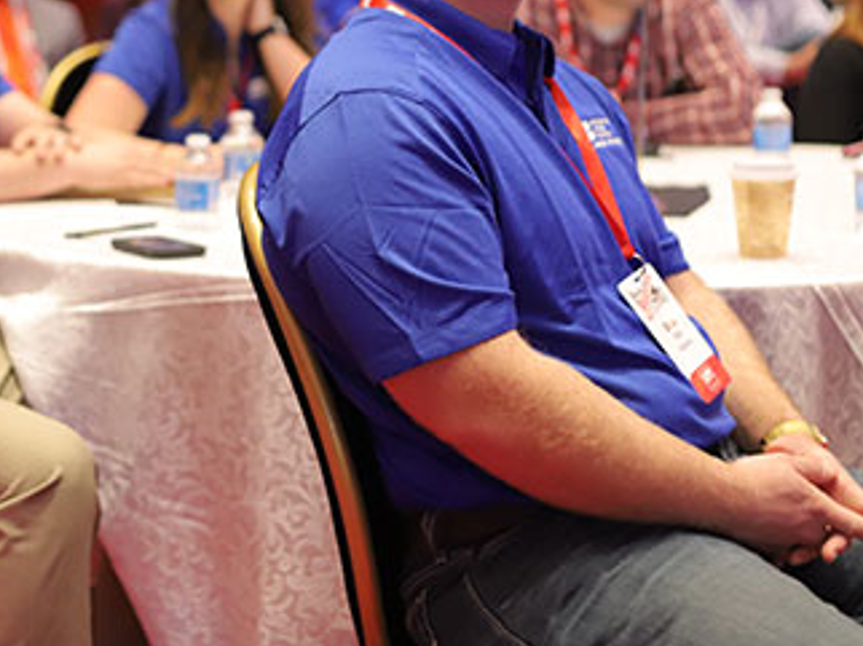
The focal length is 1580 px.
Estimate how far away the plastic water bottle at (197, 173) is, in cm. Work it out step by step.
Endpoints: (201, 133), (193, 214)
True size ≈ 12.9 cm
Apparent size = √((201 − 193)² + (214 − 133)²) = 81 px
Distance from the camera = focal length × true size ÷ apparent size = 1580 × 12.9 ÷ 81 = 251.6 cm
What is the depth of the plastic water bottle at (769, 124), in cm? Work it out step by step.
Endpoints: (772, 87), (772, 153)
True size ≈ 12.2 cm
Apparent size = 153 − 87 = 66 px
Distance from the camera = focal length × true size ÷ apparent size = 1580 × 12.2 ÷ 66 = 292.1 cm
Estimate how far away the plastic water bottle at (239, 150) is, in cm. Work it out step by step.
Endpoints: (232, 110), (240, 180)
True size ≈ 12.6 cm
Apparent size = √((240 − 232)² + (180 − 110)²) = 70 px
Distance from the camera = focal length × true size ÷ apparent size = 1580 × 12.6 ÷ 70 = 284.4 cm
